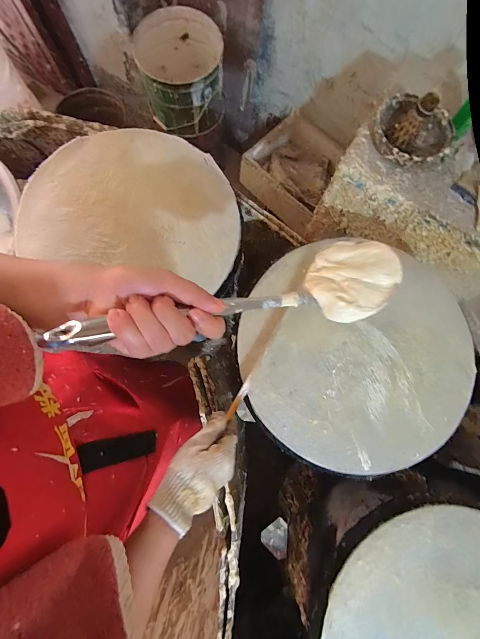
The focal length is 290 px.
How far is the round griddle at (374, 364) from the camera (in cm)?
48.2
